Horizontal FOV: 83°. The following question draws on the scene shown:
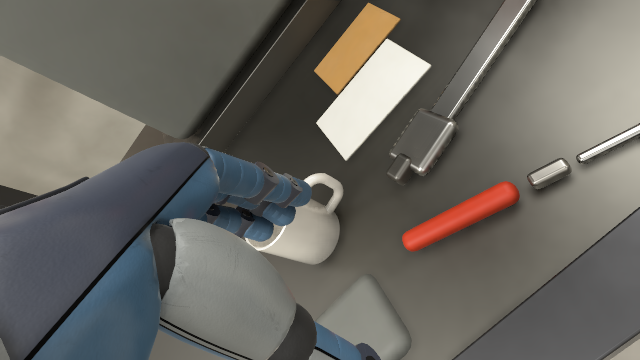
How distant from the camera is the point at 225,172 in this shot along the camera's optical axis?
0.128m

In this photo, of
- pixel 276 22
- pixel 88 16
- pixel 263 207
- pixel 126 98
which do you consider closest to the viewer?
pixel 263 207

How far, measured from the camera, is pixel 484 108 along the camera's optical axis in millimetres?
355

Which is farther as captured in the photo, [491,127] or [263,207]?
[491,127]

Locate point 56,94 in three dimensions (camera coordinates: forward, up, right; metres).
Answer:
(2.639, 0.621, -1.913)

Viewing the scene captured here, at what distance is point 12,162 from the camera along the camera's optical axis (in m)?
2.798

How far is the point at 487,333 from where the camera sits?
26.0 cm

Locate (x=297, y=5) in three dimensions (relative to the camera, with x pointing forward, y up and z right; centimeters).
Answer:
(60.2, 28.9, -3.7)

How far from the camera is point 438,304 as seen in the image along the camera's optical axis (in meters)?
0.316

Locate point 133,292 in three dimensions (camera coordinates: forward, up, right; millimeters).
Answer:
(63, -20, -32)

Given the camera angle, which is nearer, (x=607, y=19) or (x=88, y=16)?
(x=607, y=19)

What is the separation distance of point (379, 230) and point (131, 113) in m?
0.470

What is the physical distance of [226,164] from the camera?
0.128m

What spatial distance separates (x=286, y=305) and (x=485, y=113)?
0.328 m

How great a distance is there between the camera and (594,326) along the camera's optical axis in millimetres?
222

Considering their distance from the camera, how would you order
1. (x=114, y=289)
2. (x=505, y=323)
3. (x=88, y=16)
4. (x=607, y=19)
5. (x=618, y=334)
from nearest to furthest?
(x=114, y=289) → (x=618, y=334) → (x=505, y=323) → (x=607, y=19) → (x=88, y=16)

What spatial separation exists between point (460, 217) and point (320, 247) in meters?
0.154

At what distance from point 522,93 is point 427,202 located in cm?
13.2

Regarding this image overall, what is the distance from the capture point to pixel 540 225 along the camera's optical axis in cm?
28.5

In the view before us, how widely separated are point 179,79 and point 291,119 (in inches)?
7.94

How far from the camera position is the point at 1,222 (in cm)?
6.0

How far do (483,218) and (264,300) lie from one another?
27.5 cm
